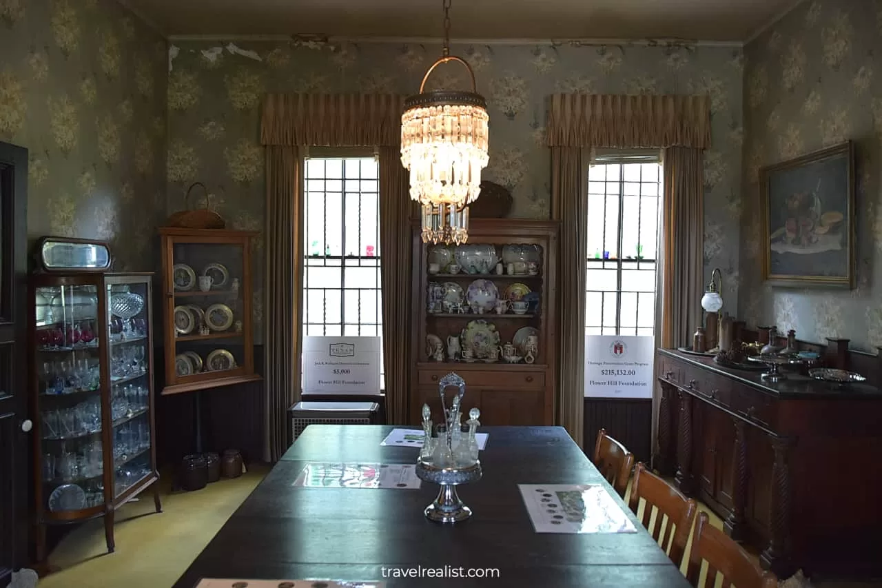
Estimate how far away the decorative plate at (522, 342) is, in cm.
490.2
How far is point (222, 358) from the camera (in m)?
4.77
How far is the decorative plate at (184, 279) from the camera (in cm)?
457.4
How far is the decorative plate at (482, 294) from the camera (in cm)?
487.5
